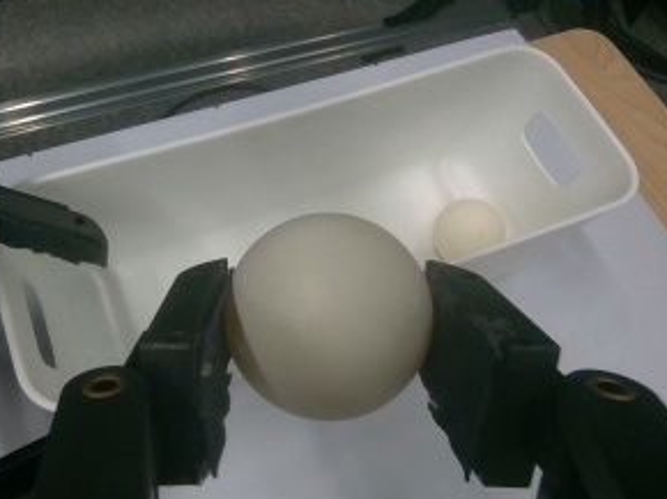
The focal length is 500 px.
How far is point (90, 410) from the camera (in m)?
0.06
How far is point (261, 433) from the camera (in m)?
0.26
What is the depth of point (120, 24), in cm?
126.3
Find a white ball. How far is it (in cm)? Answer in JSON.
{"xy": [470, 226], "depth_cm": 27.7}
